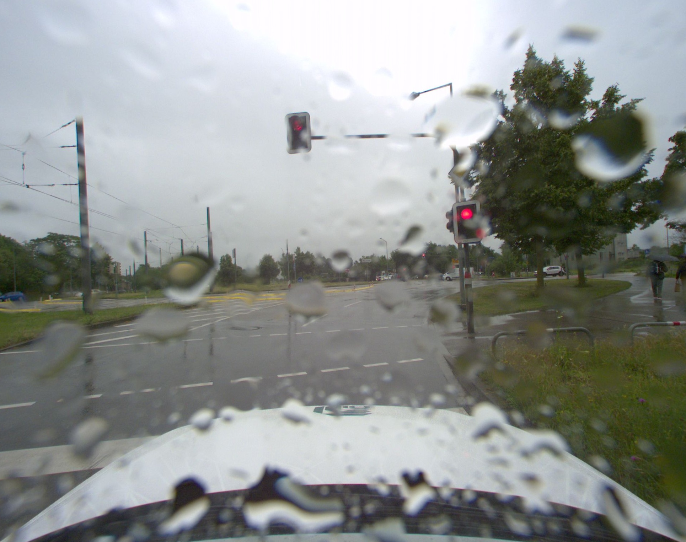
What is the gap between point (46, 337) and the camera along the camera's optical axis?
28.7 ft

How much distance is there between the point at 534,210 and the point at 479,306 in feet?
16.9

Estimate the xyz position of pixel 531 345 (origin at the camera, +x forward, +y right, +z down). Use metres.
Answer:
(5.15, 2.79, 1.10)

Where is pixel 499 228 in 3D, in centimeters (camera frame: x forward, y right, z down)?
(2110, 945, -251)

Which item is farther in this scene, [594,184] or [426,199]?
[594,184]

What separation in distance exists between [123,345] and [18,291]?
83974 mm

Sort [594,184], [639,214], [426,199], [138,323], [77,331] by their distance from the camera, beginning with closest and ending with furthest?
[426,199]
[77,331]
[138,323]
[594,184]
[639,214]

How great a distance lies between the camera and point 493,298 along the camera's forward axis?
17.1m

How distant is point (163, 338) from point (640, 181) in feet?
86.6

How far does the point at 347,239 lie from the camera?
4570cm

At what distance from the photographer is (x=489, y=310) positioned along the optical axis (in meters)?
12.0

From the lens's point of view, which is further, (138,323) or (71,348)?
(138,323)

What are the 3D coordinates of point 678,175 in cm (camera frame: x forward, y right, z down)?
(3725, 3551, -995)

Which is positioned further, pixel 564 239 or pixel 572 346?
pixel 564 239

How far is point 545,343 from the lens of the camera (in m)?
5.15

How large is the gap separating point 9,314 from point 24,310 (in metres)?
3.79

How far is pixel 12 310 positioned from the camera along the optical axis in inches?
853

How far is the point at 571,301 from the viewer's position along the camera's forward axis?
13874 mm

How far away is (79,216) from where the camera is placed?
1414 cm

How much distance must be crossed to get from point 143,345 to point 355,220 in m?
39.1

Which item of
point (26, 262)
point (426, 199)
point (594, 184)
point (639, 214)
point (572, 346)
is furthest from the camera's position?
point (26, 262)

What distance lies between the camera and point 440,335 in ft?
27.7

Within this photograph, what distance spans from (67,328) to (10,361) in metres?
1.96
